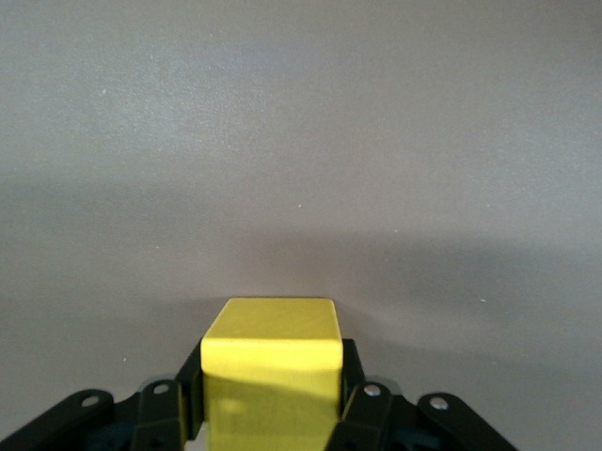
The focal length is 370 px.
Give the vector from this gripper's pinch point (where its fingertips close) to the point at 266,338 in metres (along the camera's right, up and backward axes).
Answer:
(-0.002, 0.021, 0.038)

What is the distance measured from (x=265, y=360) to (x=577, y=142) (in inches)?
6.44

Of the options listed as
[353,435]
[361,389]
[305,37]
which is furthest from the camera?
[305,37]

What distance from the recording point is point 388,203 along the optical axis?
6.55 inches

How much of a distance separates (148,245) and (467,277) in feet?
0.496

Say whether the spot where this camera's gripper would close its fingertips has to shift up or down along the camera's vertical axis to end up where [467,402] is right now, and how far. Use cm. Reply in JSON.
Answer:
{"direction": "down", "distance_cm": 2.7}

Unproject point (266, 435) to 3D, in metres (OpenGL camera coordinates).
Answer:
(-0.013, -0.073, -0.126)

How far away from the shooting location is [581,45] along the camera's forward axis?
0.514 ft

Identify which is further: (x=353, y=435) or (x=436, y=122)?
(x=436, y=122)

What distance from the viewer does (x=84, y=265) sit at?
0.173 metres

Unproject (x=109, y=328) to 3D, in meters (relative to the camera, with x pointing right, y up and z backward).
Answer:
(-0.095, -0.050, -0.177)

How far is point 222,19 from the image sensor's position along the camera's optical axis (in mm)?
159

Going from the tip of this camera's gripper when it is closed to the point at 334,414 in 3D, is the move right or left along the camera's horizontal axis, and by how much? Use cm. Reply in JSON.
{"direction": "right", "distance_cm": 2.1}

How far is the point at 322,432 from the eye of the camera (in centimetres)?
12.6

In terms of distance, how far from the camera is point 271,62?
16.0 centimetres

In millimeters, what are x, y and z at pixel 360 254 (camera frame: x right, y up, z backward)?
(27, -13, -169)

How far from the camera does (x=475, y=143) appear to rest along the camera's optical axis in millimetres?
162

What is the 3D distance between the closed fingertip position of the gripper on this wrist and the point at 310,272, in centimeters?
4.1

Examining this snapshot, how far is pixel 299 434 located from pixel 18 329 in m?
0.150

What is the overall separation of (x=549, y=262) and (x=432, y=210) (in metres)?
0.061

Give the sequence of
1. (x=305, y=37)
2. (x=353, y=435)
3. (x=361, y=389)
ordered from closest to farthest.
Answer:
(x=353, y=435) → (x=361, y=389) → (x=305, y=37)

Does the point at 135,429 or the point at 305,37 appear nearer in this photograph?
the point at 135,429

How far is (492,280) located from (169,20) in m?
0.188

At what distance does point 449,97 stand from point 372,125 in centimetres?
3.6

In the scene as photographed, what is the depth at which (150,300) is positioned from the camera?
0.572 feet

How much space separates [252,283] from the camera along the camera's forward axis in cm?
17.2
